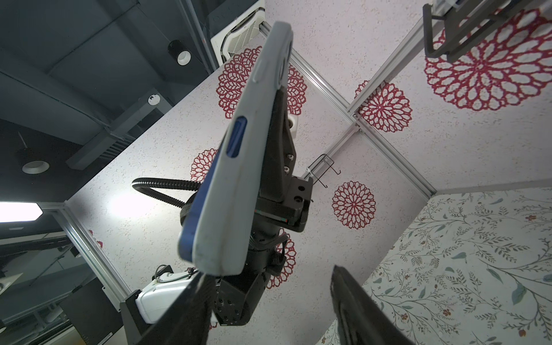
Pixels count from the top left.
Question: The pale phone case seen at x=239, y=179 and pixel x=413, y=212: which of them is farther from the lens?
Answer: pixel x=413, y=212

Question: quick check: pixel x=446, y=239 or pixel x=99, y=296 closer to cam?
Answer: pixel x=446, y=239

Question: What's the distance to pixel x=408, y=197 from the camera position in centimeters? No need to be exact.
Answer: 76 centimetres

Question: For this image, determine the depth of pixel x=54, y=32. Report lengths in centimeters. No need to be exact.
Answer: 190 centimetres

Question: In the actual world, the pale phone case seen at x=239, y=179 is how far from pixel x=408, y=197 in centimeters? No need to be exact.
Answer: 88 centimetres

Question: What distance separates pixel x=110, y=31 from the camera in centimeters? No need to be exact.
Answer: 222 centimetres

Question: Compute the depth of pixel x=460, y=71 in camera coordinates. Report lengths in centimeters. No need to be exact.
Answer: 44 centimetres

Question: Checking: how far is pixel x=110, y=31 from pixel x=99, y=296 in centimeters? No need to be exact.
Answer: 272 centimetres

